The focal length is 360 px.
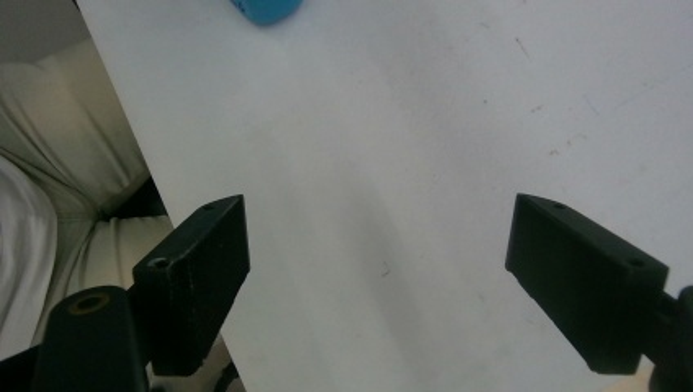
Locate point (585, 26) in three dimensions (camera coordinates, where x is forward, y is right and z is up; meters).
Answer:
(0.210, 0.143, 0.101)

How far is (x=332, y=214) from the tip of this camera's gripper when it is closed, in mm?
96

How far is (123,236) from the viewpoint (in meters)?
0.364

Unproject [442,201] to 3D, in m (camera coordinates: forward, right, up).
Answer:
(0.202, 0.055, -0.003)

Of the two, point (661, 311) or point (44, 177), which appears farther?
point (44, 177)

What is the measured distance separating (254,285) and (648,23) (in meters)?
0.276

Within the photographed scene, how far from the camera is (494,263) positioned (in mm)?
194

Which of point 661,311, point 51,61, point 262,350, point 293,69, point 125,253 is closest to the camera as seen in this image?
point 661,311

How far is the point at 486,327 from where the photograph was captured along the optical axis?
0.190m

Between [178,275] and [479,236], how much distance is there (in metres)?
0.168

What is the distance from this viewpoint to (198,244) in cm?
7.3

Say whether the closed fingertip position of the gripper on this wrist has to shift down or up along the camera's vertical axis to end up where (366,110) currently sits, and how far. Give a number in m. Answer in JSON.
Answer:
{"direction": "up", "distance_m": 0.058}

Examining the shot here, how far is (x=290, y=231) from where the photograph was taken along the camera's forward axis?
207 mm

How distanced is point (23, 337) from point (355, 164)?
0.315 metres

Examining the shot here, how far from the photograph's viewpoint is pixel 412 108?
0.212 meters

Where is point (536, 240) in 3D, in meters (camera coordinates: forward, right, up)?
(0.089, 0.048, -0.011)

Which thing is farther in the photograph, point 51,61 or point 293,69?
point 51,61

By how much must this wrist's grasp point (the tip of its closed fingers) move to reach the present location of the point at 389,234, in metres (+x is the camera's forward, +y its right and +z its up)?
(0.089, 0.016, -0.015)

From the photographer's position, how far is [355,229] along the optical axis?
20.4 centimetres

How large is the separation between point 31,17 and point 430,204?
71.9 cm

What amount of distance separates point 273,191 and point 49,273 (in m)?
0.253

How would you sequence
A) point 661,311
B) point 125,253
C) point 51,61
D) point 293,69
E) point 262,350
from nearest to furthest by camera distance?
point 661,311 < point 262,350 < point 293,69 < point 125,253 < point 51,61

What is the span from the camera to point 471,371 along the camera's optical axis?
187mm

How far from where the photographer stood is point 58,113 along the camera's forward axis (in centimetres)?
36.2

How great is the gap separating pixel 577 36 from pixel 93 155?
0.448 m

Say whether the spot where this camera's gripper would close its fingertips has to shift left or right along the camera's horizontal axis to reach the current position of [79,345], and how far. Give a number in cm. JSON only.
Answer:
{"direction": "left", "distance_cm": 4.9}
